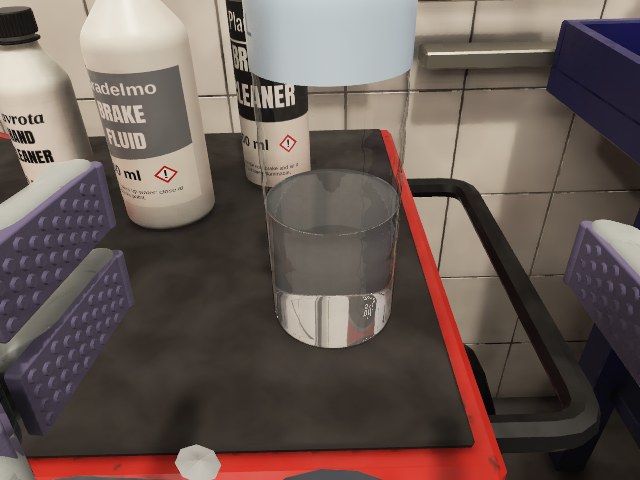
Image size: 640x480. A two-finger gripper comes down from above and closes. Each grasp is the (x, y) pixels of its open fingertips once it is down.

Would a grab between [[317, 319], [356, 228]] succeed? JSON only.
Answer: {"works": false, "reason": "finger_hits_object"}

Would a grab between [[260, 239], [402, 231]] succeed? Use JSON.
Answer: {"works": true}

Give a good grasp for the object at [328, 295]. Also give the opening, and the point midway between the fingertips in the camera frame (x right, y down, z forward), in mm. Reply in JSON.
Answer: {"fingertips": [[260, 242], [405, 241]], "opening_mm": 90, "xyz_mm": [8, 1, 305]}

